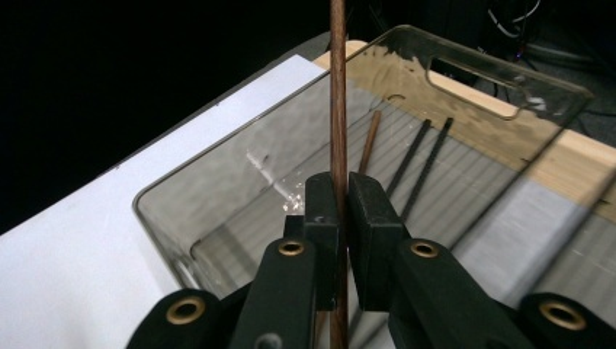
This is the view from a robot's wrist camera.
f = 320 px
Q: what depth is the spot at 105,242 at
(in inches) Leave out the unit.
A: 10.8
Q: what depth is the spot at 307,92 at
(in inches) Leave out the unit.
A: 9.9
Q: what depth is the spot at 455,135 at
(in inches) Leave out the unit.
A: 11.3
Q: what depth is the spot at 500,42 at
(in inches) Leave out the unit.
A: 49.0
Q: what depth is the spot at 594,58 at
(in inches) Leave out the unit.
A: 47.0
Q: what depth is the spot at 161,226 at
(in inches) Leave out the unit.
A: 8.6
